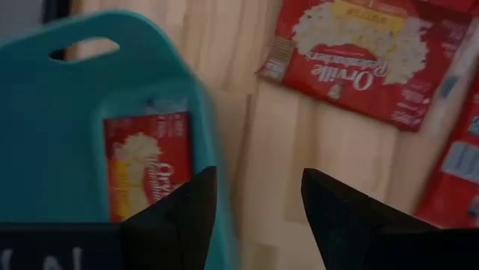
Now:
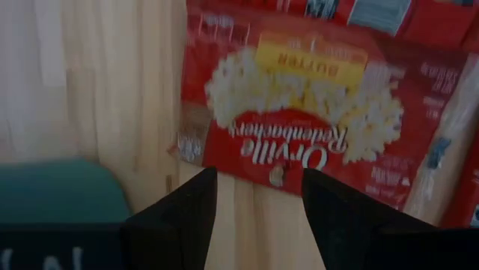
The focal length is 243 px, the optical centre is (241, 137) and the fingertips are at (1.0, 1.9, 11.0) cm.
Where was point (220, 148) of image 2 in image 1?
[297, 68]
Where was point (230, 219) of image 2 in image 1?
[291, 128]
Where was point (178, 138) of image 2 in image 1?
[267, 60]
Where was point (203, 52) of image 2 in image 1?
[294, 3]
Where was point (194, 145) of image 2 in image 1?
[279, 65]
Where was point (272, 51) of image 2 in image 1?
[343, 5]
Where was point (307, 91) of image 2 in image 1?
[364, 33]
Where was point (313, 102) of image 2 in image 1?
[367, 40]
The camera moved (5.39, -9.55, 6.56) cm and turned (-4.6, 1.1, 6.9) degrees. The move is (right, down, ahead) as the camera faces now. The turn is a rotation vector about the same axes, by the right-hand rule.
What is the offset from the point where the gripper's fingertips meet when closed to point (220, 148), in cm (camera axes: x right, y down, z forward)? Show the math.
Match in image 1: (297, 68)
Lens distortion: small
Without the rotation = (297, 68) rotated by (4.6, -1.1, -6.9) degrees = (284, 41)
Parallax in y = 41 - 148 = -107 px
Pixels from centre = 41 - 137 = -96 px
Depth = (focal length * move down - pixels from centre * move ahead) / parallax = (243 * (-9.55) - (-96) * 6.56) / (-107) = (-2320.65 - (-629.76)) / (-107) = -1690.89 / (-107) = 15.8 cm
Right of the camera = (x - centre x) * depth / focal length = (220 - 241) * 15.8 / 243 = -1.4 cm
Down from the camera = (y - centre y) * depth / focal length = (148 - 137) * 15.8 / 243 = 0.7 cm
Offset = (right, down, depth) - fingertips = (-1.4, 0.7, 15.8) - (1.0, 1.9, 11.0) = (-2.4, -1.2, 4.8) cm
Between the fingers? no
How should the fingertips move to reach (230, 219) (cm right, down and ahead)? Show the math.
Match in image 1: (291, 128)
Lens distortion: small
Without the rotation = (291, 128) rotated by (4.6, -1.1, -6.9) degrees = (284, 103)
Parallax in y = 103 - 219 = -116 px
Pixels from centre = 103 - 137 = -34 px
Depth = (focal length * move down - pixels from centre * move ahead) / parallax = (243 * (-9.55) - (-34) * 6.56) / (-116) = (-2320.65 - (-223.04)) / (-116) = -2097.61 / (-116) = 18.1 cm
Right of the camera = (x - centre x) * depth / focal length = (230 - 241) * 18.1 / 243 = -0.8 cm
Down from the camera = (y - centre y) * depth / focal length = (219 - 137) * 18.1 / 243 = 6.1 cm
Offset = (right, down, depth) - fingertips = (-0.8, 6.1, 18.1) - (1.0, 1.9, 11.0) = (-1.8, 4.2, 7.1) cm
Between the fingers? no
